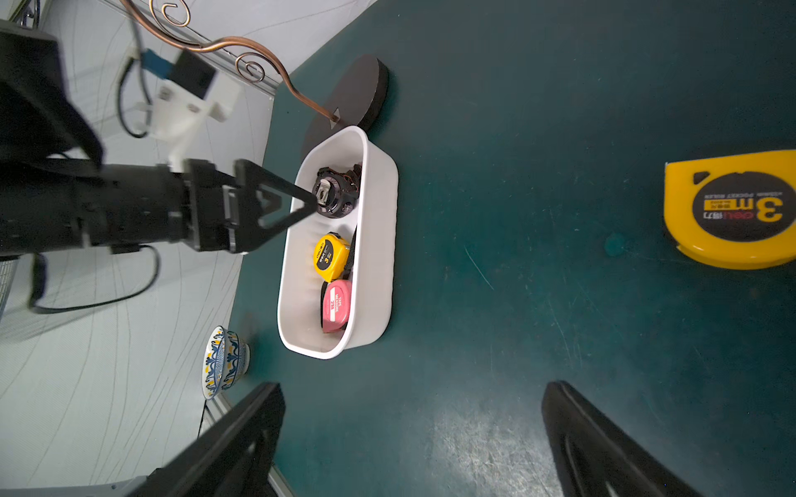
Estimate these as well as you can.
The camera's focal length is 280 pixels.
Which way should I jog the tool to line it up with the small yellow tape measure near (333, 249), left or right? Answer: left
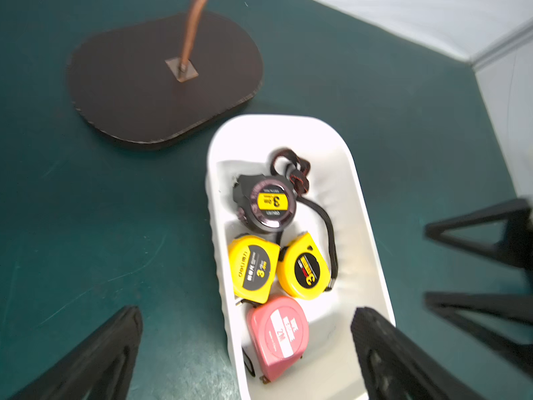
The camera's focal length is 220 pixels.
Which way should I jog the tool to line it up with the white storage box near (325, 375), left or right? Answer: right
